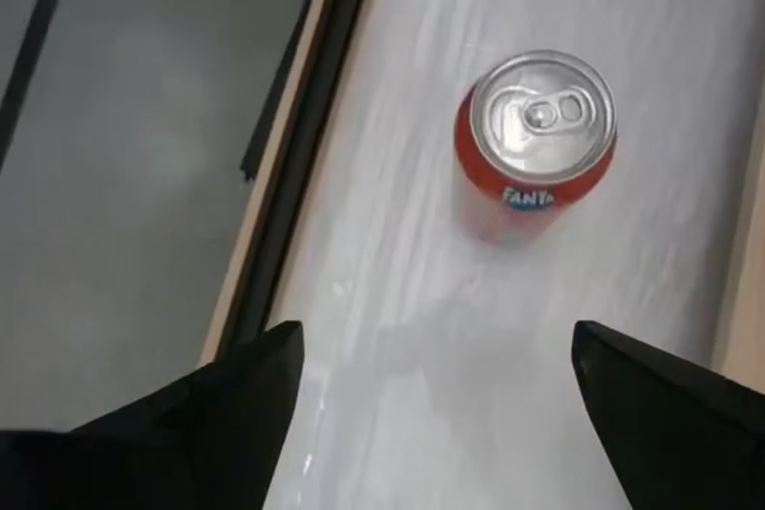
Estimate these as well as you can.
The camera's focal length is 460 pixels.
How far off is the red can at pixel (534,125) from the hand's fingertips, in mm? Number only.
103
